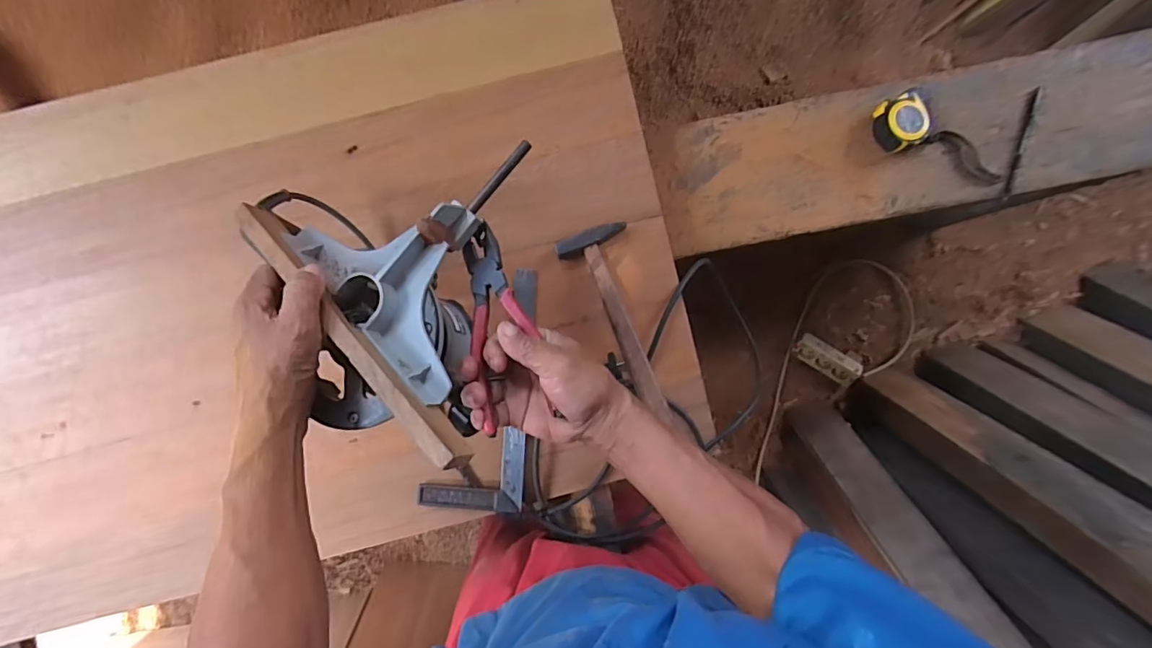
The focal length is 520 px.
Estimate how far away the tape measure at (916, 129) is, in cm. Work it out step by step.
Opposite edges: (897, 94), (988, 185)
Physical size ≈ 17.3 cm
Apparent size = √((988 − 897)² + (185 − 94)²) = 129 px
Depth = focal length × physical size ÷ apparent size = 520 × 17.3 ÷ 129 = 69.7 cm
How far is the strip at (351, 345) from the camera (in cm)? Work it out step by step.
Opposite edges: (242, 204), (460, 466)
Physical size ≈ 27.8 cm
Apparent size = √((460 − 242)² + (466 − 204)²) = 341 px
Depth = focal length × physical size ÷ apparent size = 520 × 27.8 ÷ 341 = 42.4 cm
